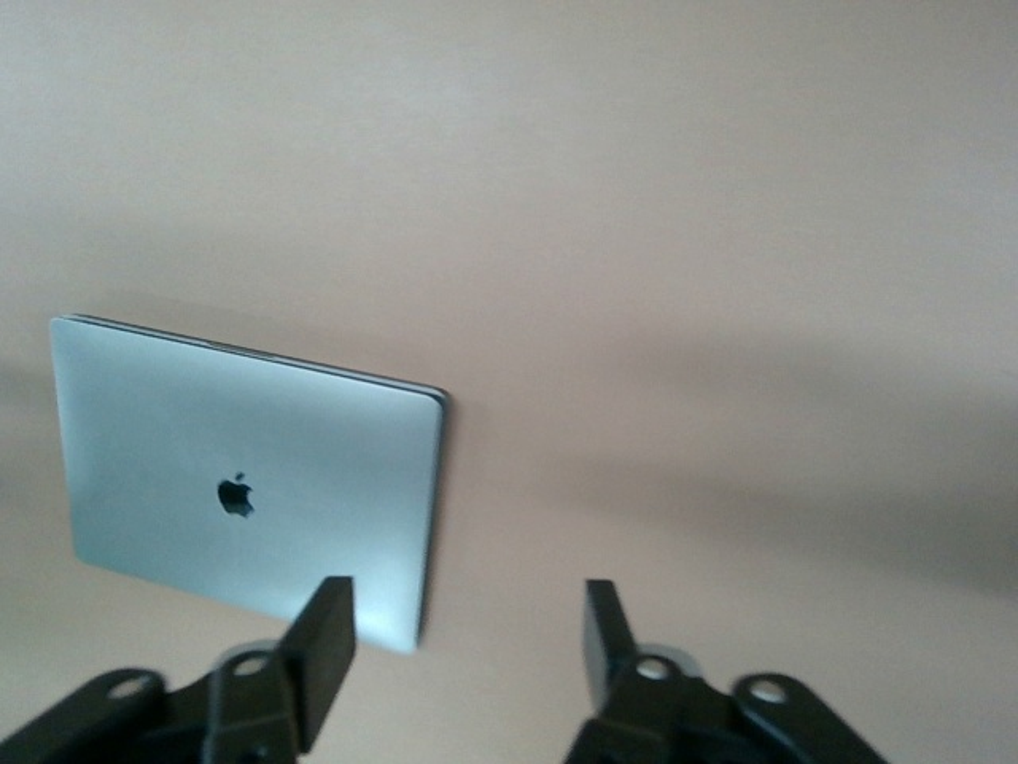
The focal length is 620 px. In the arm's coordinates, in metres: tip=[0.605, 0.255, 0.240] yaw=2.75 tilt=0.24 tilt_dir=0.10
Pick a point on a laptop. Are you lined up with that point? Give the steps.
Laptop: at (239, 476)
Spot straight below the gripper: (572, 392)
Error right in the picture: about -0.244 m
Error up in the picture: about -0.072 m
Picture right, in the arm's axes = (cos(yaw), sin(yaw)) = (cos(2.75), sin(2.75)) = (-0.924, 0.382)
Picture up, in the arm's axes = (-sin(yaw), cos(yaw)) = (-0.382, -0.924)
Move = error right * picture right + error up * picture up = -0.244 * (-0.924, 0.382) + (-0.072) * (-0.382, -0.924) = (0.253, -0.027) m
New position = tip + move = (0.605, 0.255) + (0.253, -0.027) = (0.858, 0.228) m
Distance to move = sqrt(0.253^2 + (-0.027)^2) = 0.254 m
Lined up (within 0.02 m)? 0.254 >= 0.02, so no
